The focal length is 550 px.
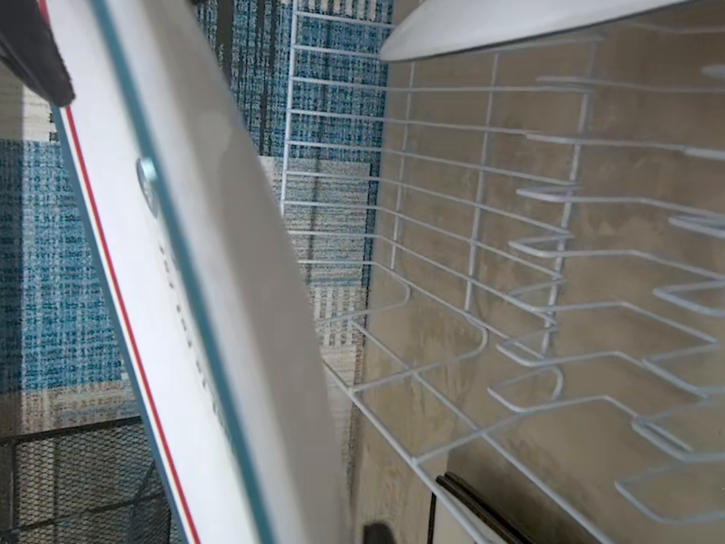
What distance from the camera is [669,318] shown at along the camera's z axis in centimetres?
29.6

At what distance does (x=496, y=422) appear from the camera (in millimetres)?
420

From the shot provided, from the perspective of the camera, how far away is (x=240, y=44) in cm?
52.5

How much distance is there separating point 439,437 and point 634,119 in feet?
0.966

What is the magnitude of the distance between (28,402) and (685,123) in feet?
1.843

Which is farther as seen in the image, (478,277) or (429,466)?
(429,466)

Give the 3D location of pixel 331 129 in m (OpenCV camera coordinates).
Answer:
(-0.035, -0.142, 0.578)

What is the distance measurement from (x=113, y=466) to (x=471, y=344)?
37.5 centimetres

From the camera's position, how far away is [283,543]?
64 millimetres

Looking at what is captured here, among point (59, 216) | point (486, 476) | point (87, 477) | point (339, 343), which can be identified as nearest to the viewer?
point (486, 476)

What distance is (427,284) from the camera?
500 mm

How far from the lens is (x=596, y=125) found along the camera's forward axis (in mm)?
331

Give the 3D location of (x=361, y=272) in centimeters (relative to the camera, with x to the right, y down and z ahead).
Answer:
(-0.3, -0.1, 63.0)

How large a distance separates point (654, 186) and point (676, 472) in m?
0.141

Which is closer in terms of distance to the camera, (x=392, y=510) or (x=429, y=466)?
(x=429, y=466)

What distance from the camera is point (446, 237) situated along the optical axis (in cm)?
47.2

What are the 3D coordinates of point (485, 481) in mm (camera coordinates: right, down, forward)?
(94, 149, 436)

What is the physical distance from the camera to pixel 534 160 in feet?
1.233

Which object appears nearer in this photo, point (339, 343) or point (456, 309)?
point (456, 309)

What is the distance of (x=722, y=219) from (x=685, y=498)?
0.135m

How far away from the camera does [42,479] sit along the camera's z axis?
19.79 inches

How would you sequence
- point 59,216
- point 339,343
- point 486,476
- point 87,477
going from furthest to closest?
1. point 339,343
2. point 87,477
3. point 59,216
4. point 486,476

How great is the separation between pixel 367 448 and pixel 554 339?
30.5cm
